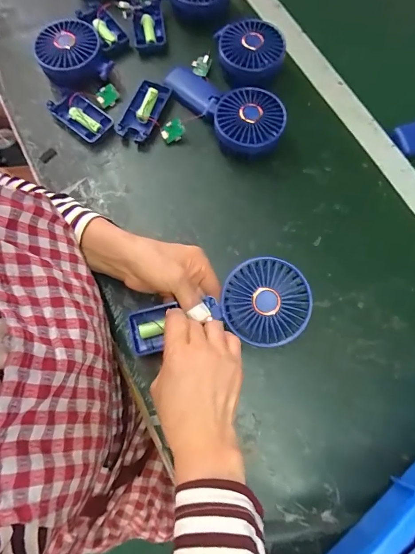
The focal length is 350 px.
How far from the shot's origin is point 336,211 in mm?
446

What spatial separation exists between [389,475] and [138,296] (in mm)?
325

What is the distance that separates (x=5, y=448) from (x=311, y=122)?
1.548ft

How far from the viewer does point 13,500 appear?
0.204 meters

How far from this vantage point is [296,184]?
1.487ft

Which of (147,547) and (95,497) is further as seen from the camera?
(147,547)

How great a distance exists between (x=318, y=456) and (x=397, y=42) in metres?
0.742

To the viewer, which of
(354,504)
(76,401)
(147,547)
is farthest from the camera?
(147,547)

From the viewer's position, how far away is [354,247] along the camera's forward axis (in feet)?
1.428

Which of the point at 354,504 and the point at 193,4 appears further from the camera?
the point at 193,4

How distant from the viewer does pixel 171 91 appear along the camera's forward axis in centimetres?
48.6

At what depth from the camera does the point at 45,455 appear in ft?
0.758

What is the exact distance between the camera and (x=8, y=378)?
0.692 feet

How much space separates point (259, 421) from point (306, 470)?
2.61 inches

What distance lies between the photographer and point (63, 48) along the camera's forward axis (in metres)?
0.467

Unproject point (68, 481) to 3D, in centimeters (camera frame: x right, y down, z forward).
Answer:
(-9.5, 14.0, 24.2)

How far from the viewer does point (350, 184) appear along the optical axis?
1.496 feet

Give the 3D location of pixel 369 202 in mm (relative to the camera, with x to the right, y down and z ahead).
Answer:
(206, -95, 450)

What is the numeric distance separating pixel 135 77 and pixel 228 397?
0.487m

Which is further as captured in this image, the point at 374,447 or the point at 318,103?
the point at 318,103

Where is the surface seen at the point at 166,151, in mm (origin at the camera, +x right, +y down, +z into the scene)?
(-55, -169, 475)

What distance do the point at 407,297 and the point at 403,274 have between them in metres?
0.028

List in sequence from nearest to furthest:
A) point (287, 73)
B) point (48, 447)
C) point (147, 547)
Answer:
1. point (48, 447)
2. point (287, 73)
3. point (147, 547)
